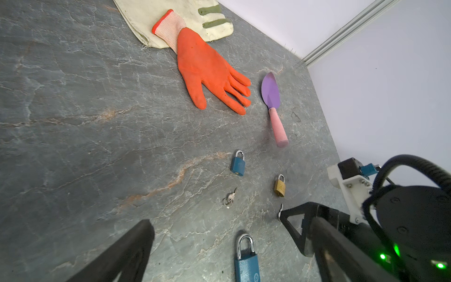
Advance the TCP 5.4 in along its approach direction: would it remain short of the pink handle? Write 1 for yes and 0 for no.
1
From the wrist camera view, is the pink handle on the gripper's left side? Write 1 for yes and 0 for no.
0
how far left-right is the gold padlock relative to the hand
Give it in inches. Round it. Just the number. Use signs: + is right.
4
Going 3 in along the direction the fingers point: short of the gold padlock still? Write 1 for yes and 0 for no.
1
